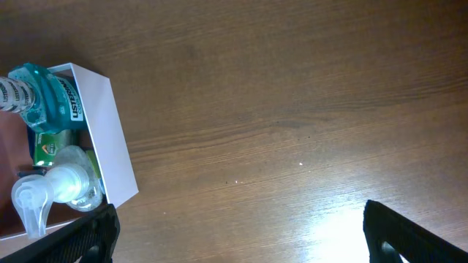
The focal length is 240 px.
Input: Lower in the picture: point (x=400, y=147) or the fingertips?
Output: The fingertips are lower in the picture.
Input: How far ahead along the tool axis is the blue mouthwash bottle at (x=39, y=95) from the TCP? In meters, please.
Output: That'd be 0.165 m.
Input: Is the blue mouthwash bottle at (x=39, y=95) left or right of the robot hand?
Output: Left for the blue mouthwash bottle at (x=39, y=95).
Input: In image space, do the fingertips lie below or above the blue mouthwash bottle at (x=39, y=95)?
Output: In the photo, the fingertips are below the blue mouthwash bottle at (x=39, y=95).
